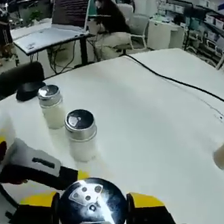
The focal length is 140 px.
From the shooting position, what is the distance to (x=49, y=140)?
27.5 centimetres

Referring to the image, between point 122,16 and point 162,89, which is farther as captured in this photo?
point 122,16

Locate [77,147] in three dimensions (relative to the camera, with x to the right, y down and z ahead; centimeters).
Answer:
(-5.4, 5.5, 21.1)

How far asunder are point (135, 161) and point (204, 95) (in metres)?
0.41

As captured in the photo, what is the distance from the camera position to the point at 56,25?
2.070ft

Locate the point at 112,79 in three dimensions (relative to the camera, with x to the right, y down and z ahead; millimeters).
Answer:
(3, -107, 468)

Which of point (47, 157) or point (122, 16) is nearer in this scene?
point (47, 157)

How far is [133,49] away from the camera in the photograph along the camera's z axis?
1.97m

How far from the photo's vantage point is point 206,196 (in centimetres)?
20.0

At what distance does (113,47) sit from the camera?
1.89 m

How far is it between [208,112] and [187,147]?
0.20m

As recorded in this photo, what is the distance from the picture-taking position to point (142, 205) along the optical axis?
7.8 cm

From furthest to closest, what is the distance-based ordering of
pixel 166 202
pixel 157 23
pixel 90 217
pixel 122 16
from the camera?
pixel 157 23, pixel 122 16, pixel 166 202, pixel 90 217

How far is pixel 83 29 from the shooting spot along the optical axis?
50.1cm

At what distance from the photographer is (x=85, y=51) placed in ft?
2.46

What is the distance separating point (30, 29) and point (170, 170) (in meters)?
2.52

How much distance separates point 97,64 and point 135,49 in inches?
63.71

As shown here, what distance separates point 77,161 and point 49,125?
0.10 meters

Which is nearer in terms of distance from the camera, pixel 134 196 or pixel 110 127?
pixel 134 196

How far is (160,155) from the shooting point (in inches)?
10.50

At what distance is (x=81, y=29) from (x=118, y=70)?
228 mm

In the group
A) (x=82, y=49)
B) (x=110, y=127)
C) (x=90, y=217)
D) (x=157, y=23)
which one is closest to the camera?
(x=90, y=217)

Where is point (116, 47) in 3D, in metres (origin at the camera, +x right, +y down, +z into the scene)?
(0.085, -0.923, 1.889)
